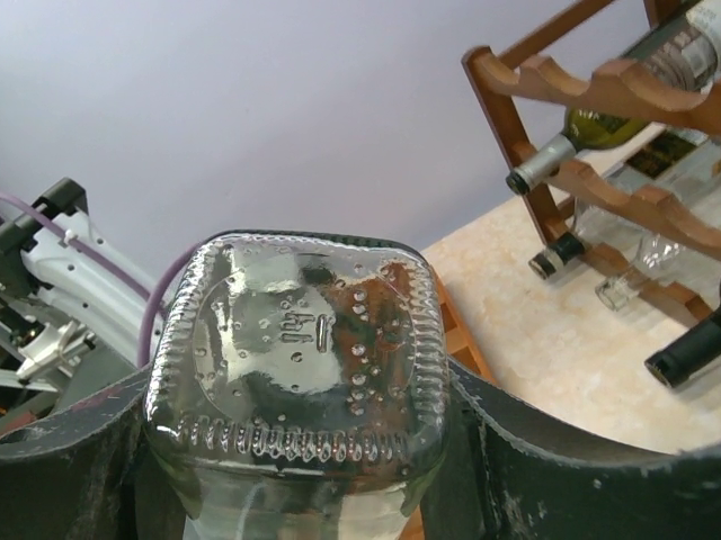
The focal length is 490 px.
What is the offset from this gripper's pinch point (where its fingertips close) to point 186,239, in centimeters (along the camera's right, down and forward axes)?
(-27.3, -7.3, 64.0)

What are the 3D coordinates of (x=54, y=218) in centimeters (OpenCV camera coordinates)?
(-27.4, -4.6, 41.4)

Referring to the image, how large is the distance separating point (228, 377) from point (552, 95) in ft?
1.369

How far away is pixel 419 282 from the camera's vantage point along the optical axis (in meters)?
0.106

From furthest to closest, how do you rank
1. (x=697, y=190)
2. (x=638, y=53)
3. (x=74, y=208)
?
(x=697, y=190) > (x=638, y=53) > (x=74, y=208)

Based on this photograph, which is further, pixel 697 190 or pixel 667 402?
pixel 697 190

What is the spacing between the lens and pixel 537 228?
64.2 cm

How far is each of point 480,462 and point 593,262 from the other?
0.553 m

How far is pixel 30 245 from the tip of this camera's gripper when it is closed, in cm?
37.2

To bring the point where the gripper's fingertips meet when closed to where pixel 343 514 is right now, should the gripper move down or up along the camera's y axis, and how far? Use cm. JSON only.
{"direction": "down", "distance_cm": 2.4}

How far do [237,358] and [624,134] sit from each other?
527mm

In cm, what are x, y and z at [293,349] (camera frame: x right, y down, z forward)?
(-1.3, 1.6, 9.5)

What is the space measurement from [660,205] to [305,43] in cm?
49.5

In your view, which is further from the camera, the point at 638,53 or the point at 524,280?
the point at 524,280

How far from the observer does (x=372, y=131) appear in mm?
746

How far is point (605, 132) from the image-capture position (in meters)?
0.507

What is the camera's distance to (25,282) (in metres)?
0.422

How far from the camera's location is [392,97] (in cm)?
72.6

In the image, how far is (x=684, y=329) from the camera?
0.469 m

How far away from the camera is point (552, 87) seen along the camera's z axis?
0.415 meters

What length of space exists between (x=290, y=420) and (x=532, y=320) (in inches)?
20.76

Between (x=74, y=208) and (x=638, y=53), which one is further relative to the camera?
(x=638, y=53)

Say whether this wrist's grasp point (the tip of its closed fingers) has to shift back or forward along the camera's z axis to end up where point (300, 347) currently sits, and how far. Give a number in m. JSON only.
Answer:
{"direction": "back", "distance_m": 0.053}

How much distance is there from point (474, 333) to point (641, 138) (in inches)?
12.10

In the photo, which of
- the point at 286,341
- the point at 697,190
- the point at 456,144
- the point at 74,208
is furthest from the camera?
the point at 456,144

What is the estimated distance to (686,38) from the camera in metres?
0.478

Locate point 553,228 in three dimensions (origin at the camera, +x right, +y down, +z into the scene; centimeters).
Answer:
(23.8, -5.1, 62.3)
